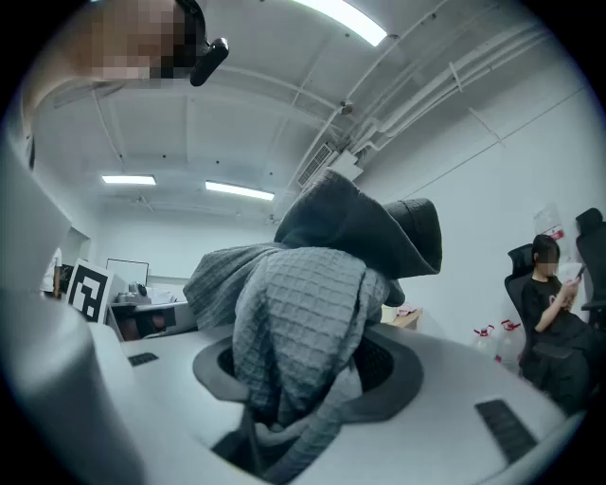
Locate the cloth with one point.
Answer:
(293,321)

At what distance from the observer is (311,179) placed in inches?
95.13

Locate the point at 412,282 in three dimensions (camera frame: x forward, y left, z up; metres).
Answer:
(1.544, -1.380, -0.502)

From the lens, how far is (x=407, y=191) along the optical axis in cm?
167.5

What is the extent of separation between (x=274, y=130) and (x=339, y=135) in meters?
1.082

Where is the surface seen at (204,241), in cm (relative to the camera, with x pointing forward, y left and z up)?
(320.2, 254.6, 6.3)

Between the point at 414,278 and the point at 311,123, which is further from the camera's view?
the point at 311,123

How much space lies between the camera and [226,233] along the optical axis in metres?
3.514

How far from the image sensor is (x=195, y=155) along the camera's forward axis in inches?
82.77

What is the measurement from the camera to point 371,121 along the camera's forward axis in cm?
146.3

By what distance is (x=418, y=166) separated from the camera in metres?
1.520

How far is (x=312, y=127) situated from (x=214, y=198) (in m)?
2.848

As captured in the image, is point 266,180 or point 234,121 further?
point 266,180

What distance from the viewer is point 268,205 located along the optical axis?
379.1 centimetres

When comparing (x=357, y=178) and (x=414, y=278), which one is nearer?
(x=414, y=278)

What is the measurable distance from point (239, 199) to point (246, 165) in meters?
1.089

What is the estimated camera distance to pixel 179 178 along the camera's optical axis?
8.044 feet

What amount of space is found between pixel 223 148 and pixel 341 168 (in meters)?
2.137
